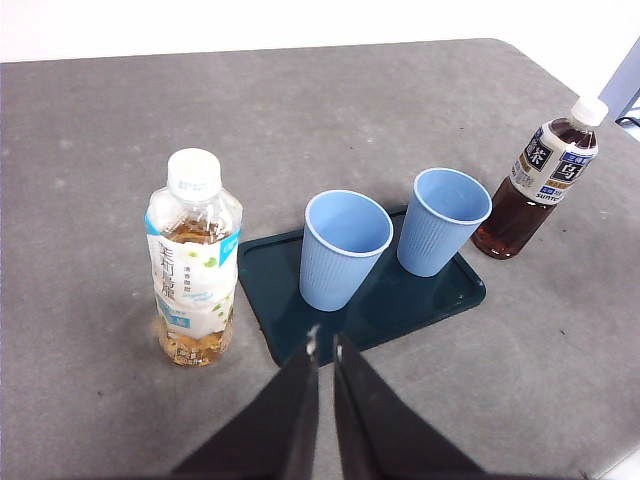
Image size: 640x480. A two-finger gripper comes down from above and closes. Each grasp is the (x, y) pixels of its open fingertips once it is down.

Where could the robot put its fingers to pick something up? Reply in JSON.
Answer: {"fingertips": [[299, 223], [387, 255]]}

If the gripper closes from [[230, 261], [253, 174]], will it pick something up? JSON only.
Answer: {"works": false, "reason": "slips"}

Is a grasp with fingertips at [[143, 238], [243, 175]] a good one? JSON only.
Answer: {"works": true}

